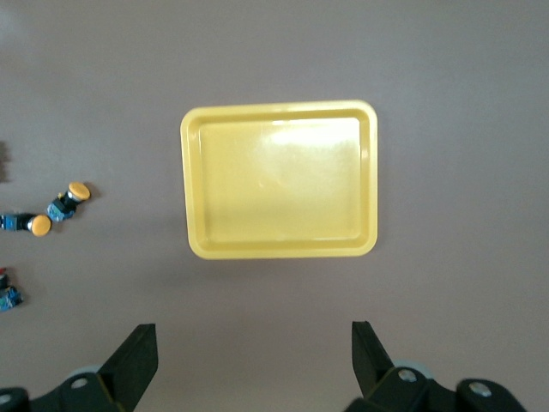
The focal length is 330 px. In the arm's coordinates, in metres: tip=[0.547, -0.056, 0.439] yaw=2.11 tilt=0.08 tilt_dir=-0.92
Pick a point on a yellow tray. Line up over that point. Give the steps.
Yellow tray: at (278, 249)
Spot straight below the gripper: (288, 209)
Offset right in the image ≈ -0.017 m
Offset up in the image ≈ -0.067 m
Image right, in the arm's axes = (cos(yaw), sin(yaw)) = (cos(2.11), sin(2.11)) = (-0.513, 0.858)
Image up, in the arm's axes = (-sin(yaw), cos(yaw)) = (-0.858, -0.513)
Move = offset right × image right + offset up × image up = -0.017 × (-0.513, 0.858) + (-0.067) × (-0.858, -0.513) = (0.066, 0.020) m
New position = tip + move = (0.547, -0.056) + (0.066, 0.020) = (0.613, -0.036) m
Length of the move = √(0.066² + 0.020²) = 0.069 m
Lined up already (within 0.02 m)? 0.069 ≥ 0.02, so no
